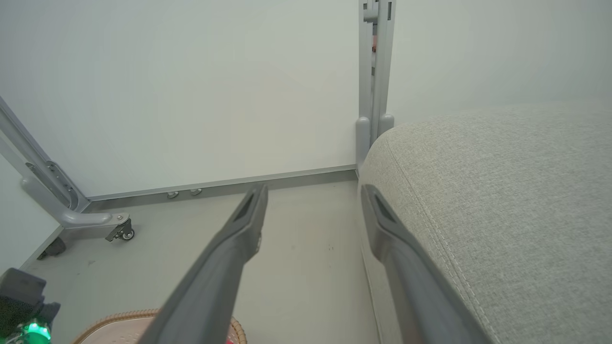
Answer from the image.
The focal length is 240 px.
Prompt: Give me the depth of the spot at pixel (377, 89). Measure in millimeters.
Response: It's roughly 590mm from the lens.

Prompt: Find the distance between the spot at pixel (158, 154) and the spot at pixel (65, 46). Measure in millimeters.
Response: Around 317mm, point to point.

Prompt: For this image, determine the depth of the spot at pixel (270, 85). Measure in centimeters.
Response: 57.4cm from the camera.

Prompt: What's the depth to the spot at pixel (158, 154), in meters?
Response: Its depth is about 0.668m.

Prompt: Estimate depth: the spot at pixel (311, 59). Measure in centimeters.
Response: It's roughly 54.5cm from the lens.

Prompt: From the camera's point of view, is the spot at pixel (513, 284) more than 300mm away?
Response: No

